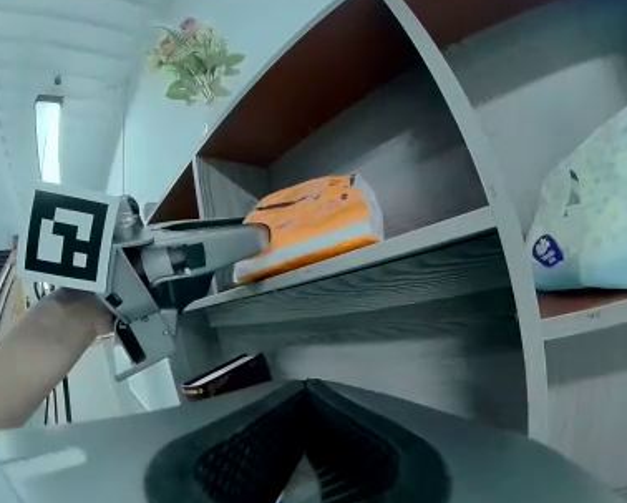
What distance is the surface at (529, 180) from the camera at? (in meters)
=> Somewhere near 0.19 meters.
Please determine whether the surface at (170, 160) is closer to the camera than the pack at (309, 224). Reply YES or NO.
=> NO
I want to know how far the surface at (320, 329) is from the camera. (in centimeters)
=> Maybe 35 centimeters.
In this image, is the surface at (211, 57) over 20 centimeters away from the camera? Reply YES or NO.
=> YES
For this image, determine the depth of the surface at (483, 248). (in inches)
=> 8 inches from the camera.
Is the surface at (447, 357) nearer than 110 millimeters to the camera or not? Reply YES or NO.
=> NO
